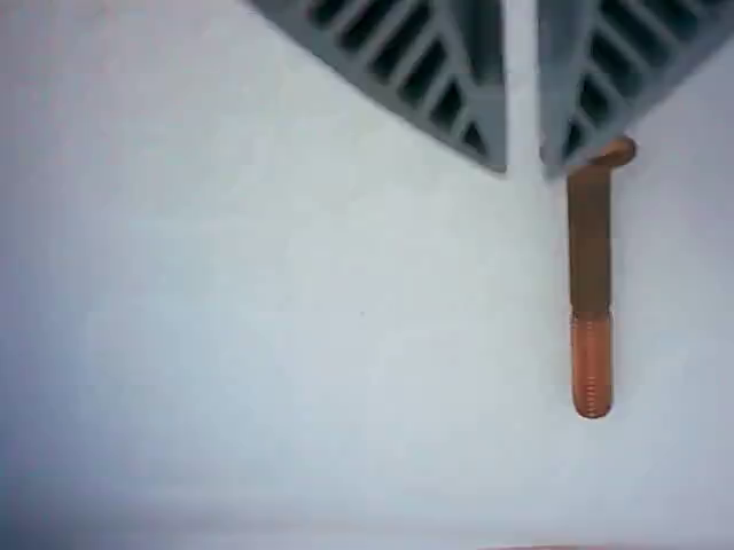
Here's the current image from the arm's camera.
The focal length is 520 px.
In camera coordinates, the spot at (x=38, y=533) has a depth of 229 millimetres.
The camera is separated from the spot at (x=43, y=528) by 229 millimetres.
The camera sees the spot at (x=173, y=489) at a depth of 228 millimetres.
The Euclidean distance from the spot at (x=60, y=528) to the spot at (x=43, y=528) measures 9 millimetres.
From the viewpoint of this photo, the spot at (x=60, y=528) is 228 millimetres away.
